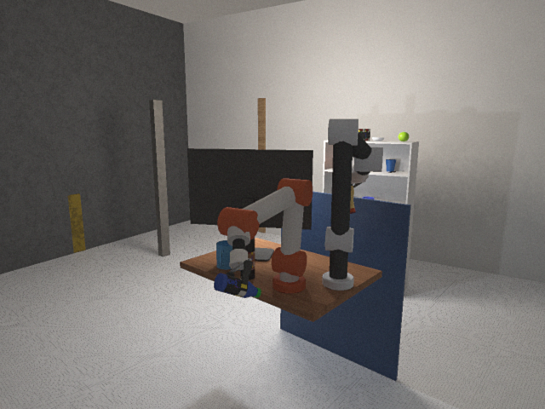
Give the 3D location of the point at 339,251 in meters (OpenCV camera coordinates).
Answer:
(0.250, 0.177, 1.415)

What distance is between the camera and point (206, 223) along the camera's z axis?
182.0 cm

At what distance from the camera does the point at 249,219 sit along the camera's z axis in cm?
121.9

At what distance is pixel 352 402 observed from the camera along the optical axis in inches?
69.33

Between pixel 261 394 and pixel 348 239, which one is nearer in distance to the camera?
pixel 348 239

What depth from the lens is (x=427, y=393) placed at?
1824 mm

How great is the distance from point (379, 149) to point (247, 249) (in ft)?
2.05

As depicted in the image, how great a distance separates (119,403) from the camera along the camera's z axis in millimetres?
1750

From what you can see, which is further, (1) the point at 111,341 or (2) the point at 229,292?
(1) the point at 111,341

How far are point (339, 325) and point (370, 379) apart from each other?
1.011 ft

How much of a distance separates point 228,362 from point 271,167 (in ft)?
3.64

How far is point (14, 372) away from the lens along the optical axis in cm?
196.5

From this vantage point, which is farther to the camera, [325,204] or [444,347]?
[444,347]

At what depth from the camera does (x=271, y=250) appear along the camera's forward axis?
6.044 feet

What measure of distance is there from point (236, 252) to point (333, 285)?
45.3cm

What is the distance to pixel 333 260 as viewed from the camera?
4.698 ft

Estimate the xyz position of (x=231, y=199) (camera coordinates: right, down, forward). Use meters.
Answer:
(-0.194, -0.022, 1.774)
